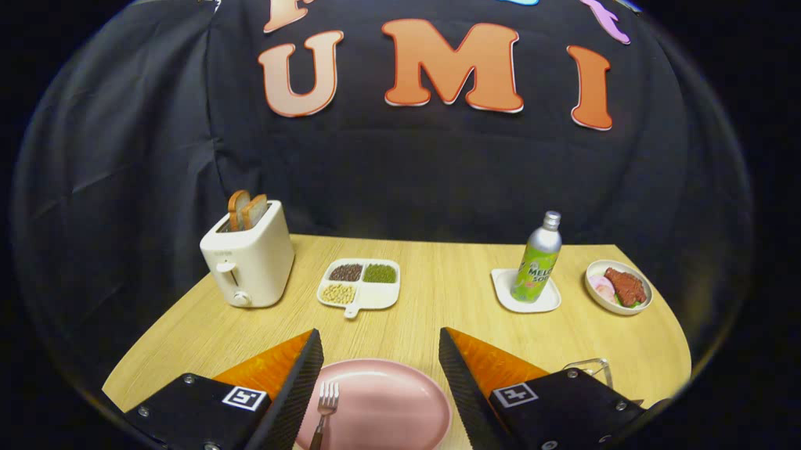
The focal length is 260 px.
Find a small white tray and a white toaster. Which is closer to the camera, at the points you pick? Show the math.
Small white tray: at (376, 295), depth ≈ 45.9 cm
White toaster: at (247, 254), depth ≈ 37.4 cm
Compare the depths: 37.4 < 45.9
Closer: white toaster
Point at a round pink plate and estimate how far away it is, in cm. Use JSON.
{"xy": [393, 416], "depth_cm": 23.3}
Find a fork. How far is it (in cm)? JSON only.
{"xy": [330, 387], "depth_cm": 27.5}
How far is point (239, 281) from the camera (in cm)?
38.9
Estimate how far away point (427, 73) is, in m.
0.51
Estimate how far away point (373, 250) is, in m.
0.64
